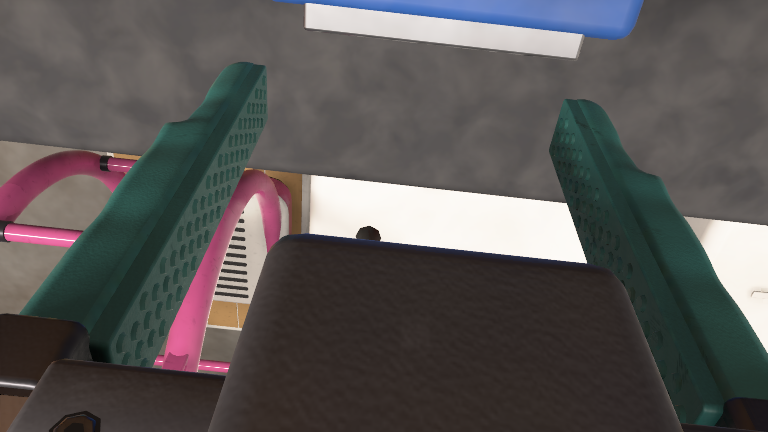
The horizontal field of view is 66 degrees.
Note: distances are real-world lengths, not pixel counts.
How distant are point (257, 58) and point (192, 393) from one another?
477mm

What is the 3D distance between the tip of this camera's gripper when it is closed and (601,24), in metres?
0.252

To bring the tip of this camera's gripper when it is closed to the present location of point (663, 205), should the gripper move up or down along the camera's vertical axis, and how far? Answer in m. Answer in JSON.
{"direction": "down", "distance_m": 0.028}

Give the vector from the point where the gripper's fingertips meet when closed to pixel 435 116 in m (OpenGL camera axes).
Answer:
(0.038, 0.059, -0.363)

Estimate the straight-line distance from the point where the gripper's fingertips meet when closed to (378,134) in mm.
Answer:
379

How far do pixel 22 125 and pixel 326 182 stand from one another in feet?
1.848

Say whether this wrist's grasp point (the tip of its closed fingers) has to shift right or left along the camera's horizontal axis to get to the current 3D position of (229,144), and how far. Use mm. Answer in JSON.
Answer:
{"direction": "left", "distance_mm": 42}

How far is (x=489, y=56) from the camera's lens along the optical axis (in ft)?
1.618

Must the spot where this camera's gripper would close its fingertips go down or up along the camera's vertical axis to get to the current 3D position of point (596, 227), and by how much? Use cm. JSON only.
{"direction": "down", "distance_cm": 3.3}

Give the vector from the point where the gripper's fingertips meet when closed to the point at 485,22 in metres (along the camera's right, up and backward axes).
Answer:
(0.056, 0.092, -0.205)

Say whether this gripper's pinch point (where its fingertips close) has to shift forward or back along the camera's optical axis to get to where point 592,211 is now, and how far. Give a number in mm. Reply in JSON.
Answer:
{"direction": "back", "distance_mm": 36}

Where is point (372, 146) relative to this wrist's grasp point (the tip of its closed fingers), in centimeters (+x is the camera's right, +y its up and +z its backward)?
(-1.9, 3.5, -38.4)

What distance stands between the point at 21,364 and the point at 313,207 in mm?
1047

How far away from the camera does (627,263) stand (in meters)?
0.110

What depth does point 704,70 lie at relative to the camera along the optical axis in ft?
1.608

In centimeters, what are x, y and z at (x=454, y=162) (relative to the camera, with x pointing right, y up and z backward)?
(6.6, 5.0, -55.5)

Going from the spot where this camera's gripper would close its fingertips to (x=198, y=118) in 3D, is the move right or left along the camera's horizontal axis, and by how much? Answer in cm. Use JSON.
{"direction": "left", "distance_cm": 4.9}

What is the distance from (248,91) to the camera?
14.6 cm

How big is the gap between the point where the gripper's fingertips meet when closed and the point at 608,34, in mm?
257

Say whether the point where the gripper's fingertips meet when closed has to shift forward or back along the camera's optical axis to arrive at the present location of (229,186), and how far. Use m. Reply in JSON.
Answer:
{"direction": "back", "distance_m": 0.033}
